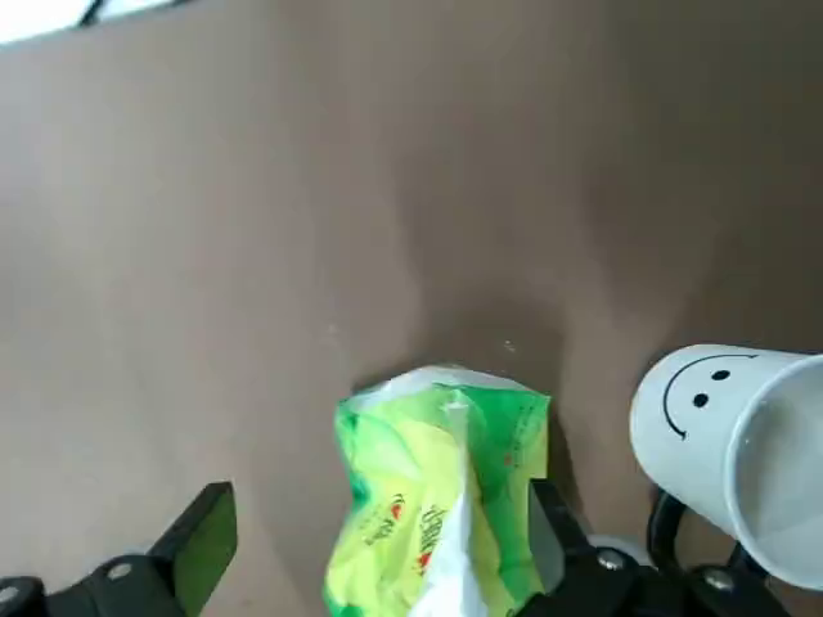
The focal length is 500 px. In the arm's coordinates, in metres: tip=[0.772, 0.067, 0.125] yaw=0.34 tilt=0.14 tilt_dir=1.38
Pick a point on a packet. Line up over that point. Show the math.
Packet: at (444, 489)
Where the gripper would land: (384, 437)
Gap right in the image: about 0.024 m
Gap up in the image: about -0.016 m
Image right, in the arm's axes = (cos(yaw), sin(yaw)) = (cos(0.34), sin(0.34)) = (0.943, 0.333)
Image up, in the arm's axes = (-sin(yaw), cos(yaw)) = (-0.333, 0.943)
Move = gap right * image right + gap up * image up = 0.024 * (0.943, 0.333) + (-0.016) * (-0.333, 0.943) = (0.028, -0.007) m
New position = tip + move = (0.772, 0.067) + (0.028, -0.007) = (0.800, 0.060) m
Distance to move = sqrt(0.028^2 + (-0.007)^2) = 0.029 m
Lined up before moving (within 0.02 m)? 0.029 >= 0.02, so no
